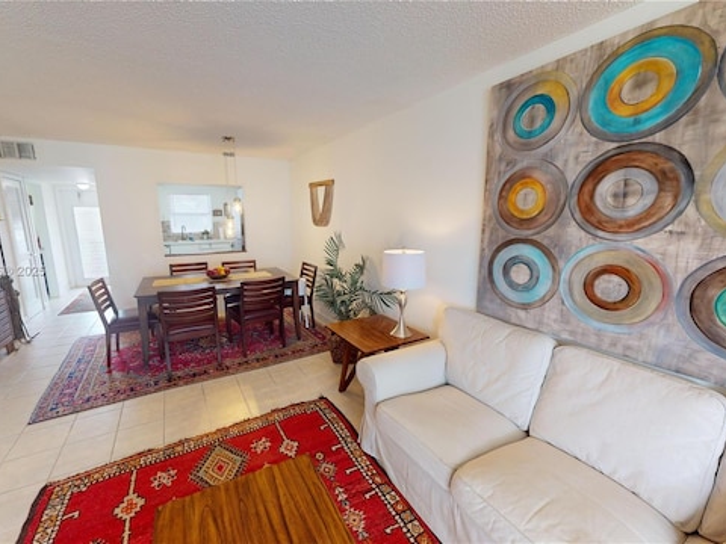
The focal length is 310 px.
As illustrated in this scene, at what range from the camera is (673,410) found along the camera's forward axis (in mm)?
1255

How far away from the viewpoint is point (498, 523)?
1.14 meters

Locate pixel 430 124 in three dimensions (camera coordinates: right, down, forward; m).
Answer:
(0.49, -1.14, 2.43)

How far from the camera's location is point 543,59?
5.92ft

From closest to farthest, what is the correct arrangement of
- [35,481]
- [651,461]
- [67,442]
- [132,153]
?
[651,461] < [35,481] < [67,442] < [132,153]

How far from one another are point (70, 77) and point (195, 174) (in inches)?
94.3

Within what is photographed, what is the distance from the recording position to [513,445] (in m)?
1.48

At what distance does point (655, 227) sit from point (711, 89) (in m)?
0.53

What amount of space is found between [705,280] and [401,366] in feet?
4.42

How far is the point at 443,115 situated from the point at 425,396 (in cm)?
194

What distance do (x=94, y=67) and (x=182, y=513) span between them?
93.3 inches

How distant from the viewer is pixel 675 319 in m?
1.44

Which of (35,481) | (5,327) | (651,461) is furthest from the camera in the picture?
(5,327)

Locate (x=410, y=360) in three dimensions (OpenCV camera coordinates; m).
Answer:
(0.27, 0.54, 1.91)

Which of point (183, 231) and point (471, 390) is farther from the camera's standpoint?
point (183, 231)

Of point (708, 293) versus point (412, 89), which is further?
point (412, 89)

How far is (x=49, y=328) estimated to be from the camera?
3692mm

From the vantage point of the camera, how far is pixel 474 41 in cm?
169

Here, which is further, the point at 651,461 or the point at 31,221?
the point at 31,221

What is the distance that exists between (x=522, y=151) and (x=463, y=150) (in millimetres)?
430

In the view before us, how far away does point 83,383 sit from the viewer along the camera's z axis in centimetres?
250

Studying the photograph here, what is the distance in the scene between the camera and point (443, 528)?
4.63 feet

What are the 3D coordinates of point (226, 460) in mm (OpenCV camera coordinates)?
(-848, 1145, 1800)
